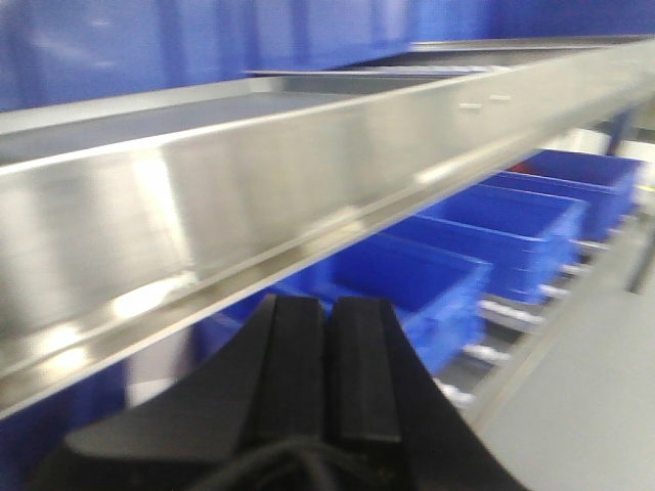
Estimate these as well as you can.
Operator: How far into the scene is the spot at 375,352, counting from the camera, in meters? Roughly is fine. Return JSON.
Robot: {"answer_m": 0.10}
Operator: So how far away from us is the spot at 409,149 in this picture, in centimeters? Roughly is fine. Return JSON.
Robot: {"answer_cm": 35}
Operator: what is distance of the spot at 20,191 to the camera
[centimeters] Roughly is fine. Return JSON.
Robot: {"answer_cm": 18}
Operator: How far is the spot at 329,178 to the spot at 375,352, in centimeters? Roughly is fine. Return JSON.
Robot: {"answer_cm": 20}
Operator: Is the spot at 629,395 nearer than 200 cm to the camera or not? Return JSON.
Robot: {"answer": true}
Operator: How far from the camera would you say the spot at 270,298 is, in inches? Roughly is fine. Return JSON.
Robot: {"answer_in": 5}
